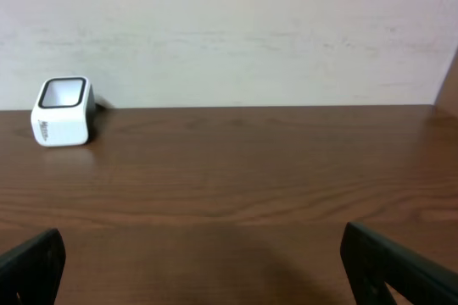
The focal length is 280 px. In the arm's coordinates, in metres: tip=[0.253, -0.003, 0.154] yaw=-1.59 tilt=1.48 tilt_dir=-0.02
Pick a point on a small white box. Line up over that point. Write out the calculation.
Small white box: at (65, 107)
Where the gripper would land: below the picture
Offset right in the picture ≈ -0.221 m
Offset up in the picture ≈ 0.365 m
Picture right, in the arm's axes = (cos(yaw), sin(yaw)) = (cos(-1.59), sin(-1.59)) = (-0.019, -1.000)
Picture up, in the arm's axes = (-sin(yaw), cos(yaw)) = (1.000, -0.019)
Move = offset right × picture right + offset up × picture up = -0.221 × (-0.019, -1.000) + 0.365 × (1.000, -0.019) = (0.369, 0.214) m
Target = tip + move = (0.253, -0.003) + (0.369, 0.214) = (0.622, 0.211) m
Length of the move = √(0.369² + 0.214²) = 0.427 m
Already lined up (within 0.02 m)? 0.427 ≥ 0.02, so no
